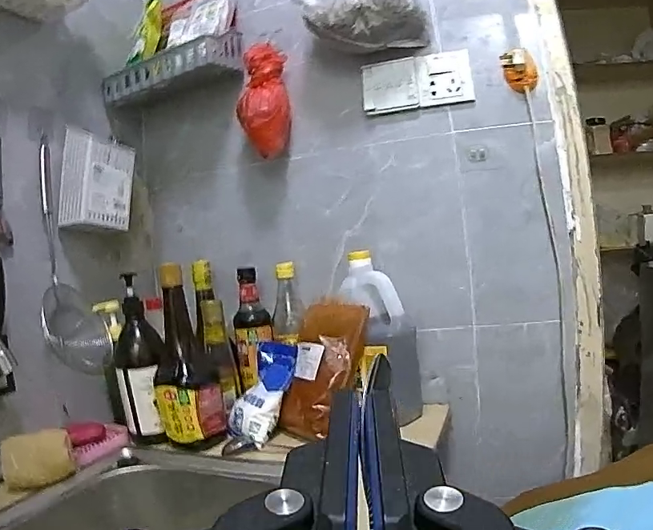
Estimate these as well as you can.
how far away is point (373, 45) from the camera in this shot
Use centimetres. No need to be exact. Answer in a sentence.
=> In camera coordinates, point (373, 45) has a depth of 69 centimetres.
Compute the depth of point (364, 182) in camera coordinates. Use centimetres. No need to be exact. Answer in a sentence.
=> Relative to the camera, point (364, 182) sits at a depth of 77 centimetres.
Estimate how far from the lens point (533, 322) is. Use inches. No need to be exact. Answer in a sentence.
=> Point (533, 322) sits 27 inches from the camera.
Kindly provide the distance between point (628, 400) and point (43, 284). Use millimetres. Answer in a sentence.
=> The direct distance between point (628, 400) and point (43, 284) works out to 1744 millimetres.
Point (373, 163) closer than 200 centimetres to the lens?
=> Yes
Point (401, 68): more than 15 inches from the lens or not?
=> Yes
